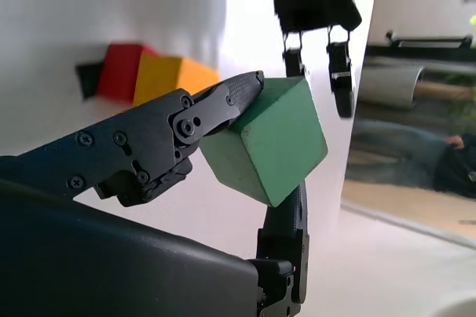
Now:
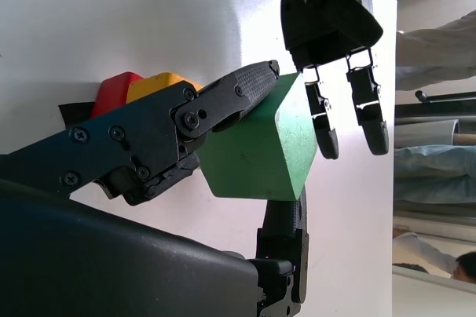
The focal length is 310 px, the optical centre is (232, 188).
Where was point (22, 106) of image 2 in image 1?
[44, 67]
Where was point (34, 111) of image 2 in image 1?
[54, 71]
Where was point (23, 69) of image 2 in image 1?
[43, 32]
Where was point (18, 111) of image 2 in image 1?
[41, 71]
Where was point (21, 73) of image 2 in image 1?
[41, 36]
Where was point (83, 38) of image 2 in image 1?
out of view
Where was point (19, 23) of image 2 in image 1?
out of view
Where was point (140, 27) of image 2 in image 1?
out of view
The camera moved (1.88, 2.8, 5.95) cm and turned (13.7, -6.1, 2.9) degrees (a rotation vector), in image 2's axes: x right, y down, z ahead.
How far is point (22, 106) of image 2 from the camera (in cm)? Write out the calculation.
In image 1: (44, 67)
Lens distortion: small
Corrected for the turn = (44, 67) rotated by (-13.7, 6.1, -2.9) degrees = (92, 158)
Disparity in x = 92 − 22 = 70 px
Pixels from centre = 92 − 232 = -140 px
Depth = (focal length × move right − pixels from centre × move ahead) / disparity = (310 × 1.88 − (-140) × 5.95) / 70 = (582.8 − (-833)) / 70 = 1415.8 / 70 = 20.2 cm
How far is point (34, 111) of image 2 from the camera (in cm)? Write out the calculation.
In image 1: (54, 71)
Lens distortion: small
Corrected for the turn = (54, 71) rotated by (-13.7, 6.1, -2.9) degrees = (100, 161)
Disparity in x = 100 − 34 = 66 px
Pixels from centre = 100 − 232 = -132 px
Depth = (focal length × move right − pixels from centre × move ahead) / disparity = (310 × 1.88 − (-132) × 5.95) / 66 = (582.8 − (-785.4)) / 66 = 1368.2 / 66 = 20.7 cm
